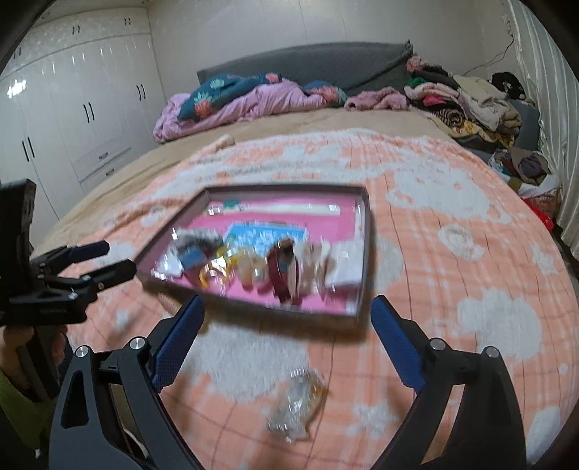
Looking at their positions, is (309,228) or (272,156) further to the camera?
(272,156)

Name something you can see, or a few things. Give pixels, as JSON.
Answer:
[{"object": "clear packet", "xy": [297, 404]}]

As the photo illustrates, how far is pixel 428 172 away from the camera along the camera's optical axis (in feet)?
1.375

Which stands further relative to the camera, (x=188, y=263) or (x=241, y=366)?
(x=188, y=263)

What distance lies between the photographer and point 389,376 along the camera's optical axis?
148mm

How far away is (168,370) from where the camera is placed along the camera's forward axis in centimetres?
6.6

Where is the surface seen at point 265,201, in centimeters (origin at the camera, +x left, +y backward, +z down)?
(4.0, -39.3, -6.4)

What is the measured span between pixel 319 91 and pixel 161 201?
4.411ft

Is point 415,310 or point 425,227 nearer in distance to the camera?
point 415,310

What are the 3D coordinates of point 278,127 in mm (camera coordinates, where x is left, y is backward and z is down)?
(45, -992, -537)

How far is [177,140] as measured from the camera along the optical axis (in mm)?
1424

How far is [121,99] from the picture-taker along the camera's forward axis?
1.593 meters

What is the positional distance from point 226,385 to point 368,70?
216.4cm

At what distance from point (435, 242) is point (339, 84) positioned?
189.9 cm

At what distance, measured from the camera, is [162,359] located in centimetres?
6.4

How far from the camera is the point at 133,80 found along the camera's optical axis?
164.5 cm

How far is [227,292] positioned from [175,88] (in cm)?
302.9

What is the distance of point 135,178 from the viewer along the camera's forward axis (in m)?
0.815
